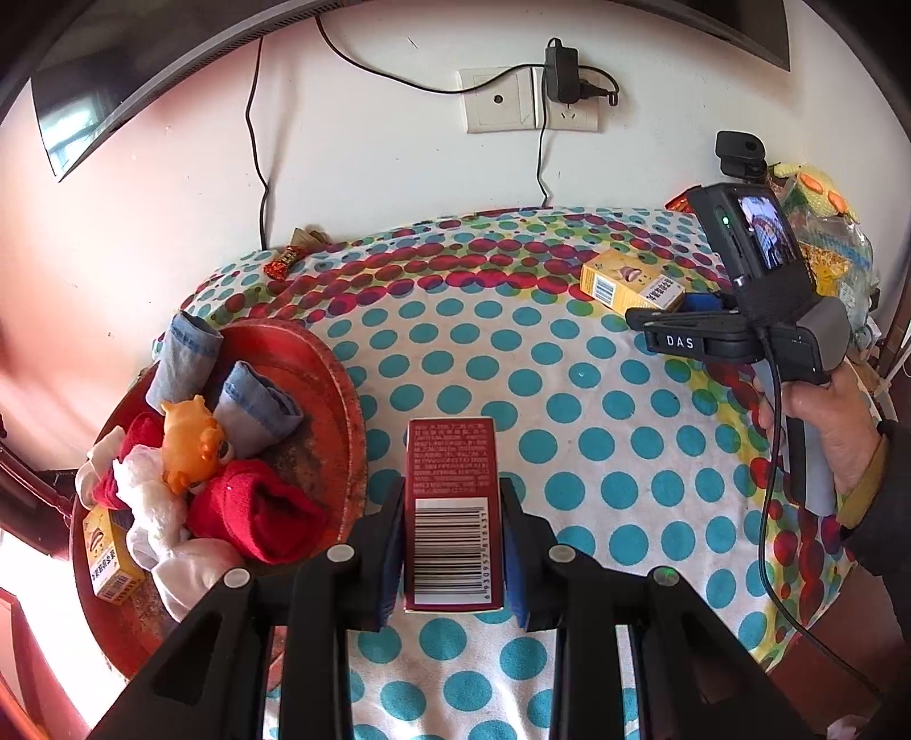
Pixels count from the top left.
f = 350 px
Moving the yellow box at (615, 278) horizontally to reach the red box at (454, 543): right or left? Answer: left
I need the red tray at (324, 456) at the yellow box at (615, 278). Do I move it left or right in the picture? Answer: right
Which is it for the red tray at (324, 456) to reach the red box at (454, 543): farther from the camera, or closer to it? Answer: closer
